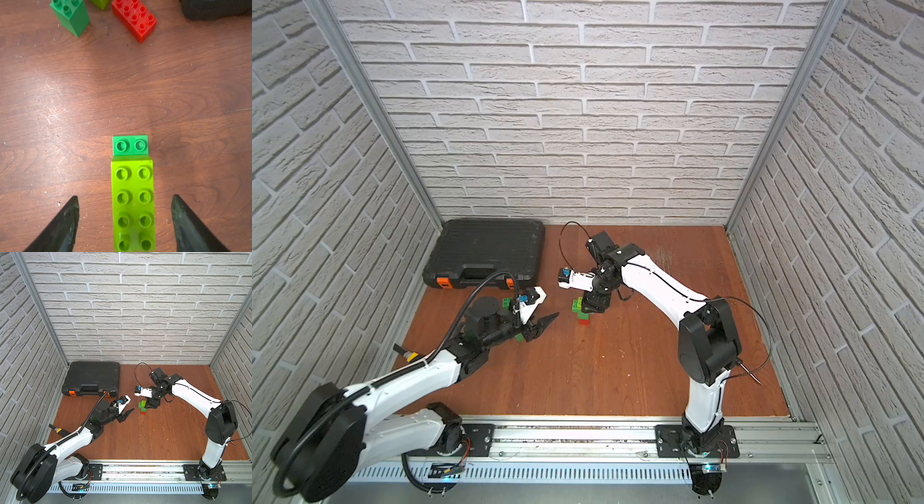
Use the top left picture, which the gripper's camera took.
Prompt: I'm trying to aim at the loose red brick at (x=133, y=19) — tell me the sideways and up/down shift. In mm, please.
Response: right 9 mm, then up 122 mm

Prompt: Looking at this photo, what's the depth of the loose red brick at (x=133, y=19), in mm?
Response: 204 mm

